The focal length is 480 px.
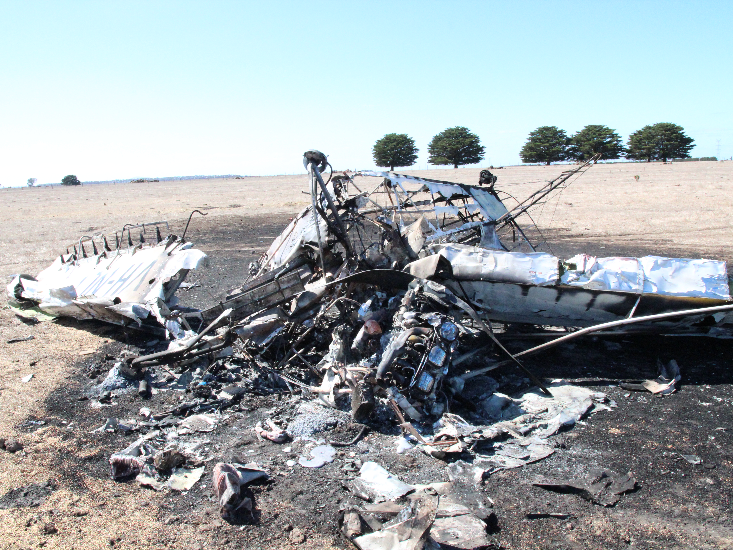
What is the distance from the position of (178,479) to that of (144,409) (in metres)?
1.71

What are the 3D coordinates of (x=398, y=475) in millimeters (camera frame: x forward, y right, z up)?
(4199, 275, -1740)

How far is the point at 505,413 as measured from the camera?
5170 mm

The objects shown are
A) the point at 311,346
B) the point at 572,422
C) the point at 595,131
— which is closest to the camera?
the point at 572,422

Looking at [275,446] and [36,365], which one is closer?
[275,446]

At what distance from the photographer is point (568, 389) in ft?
18.3

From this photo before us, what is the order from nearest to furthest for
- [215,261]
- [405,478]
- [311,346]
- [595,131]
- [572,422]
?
[405,478] → [572,422] → [311,346] → [215,261] → [595,131]

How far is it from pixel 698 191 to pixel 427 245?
21787 mm

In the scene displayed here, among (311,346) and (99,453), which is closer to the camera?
(99,453)

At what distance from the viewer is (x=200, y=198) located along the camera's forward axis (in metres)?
33.8

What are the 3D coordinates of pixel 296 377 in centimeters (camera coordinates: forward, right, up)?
(622, -90, -132)

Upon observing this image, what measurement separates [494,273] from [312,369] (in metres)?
2.52

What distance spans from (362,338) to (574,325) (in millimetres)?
2607

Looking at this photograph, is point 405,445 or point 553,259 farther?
point 553,259

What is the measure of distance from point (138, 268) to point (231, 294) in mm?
2458

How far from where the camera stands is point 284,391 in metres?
5.90

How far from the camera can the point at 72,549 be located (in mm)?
3437

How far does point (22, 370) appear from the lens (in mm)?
6831

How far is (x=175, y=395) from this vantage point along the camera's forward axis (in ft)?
19.6

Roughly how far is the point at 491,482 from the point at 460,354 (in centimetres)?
202

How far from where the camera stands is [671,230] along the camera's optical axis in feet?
51.2

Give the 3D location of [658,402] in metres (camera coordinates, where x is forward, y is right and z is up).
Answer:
(5.29, 3.21, -1.40)

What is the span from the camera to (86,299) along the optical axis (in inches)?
309
